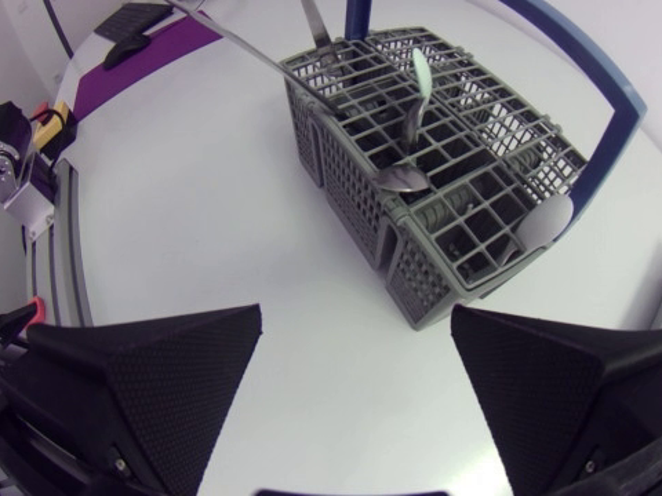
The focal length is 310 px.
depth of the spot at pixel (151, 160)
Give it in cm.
about 34.1 cm
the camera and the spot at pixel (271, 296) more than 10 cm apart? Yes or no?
yes
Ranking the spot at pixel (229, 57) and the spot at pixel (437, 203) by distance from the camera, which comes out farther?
the spot at pixel (229, 57)
